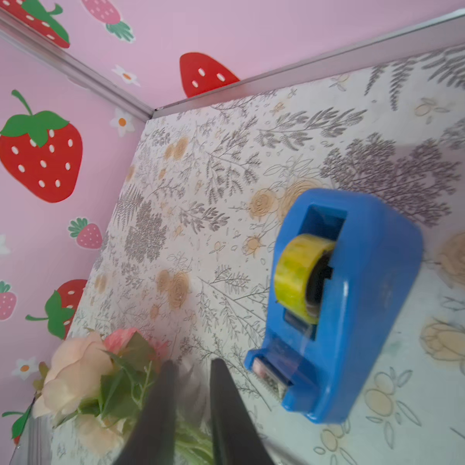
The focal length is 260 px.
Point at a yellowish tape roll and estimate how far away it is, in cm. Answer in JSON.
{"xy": [307, 249], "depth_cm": 13.3}
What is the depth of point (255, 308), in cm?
22.0
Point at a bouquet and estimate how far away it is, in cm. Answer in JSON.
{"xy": [101, 376], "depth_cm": 25.0}
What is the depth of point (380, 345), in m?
0.142
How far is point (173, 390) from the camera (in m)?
0.079
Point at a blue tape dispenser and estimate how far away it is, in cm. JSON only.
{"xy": [349, 247], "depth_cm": 12.5}
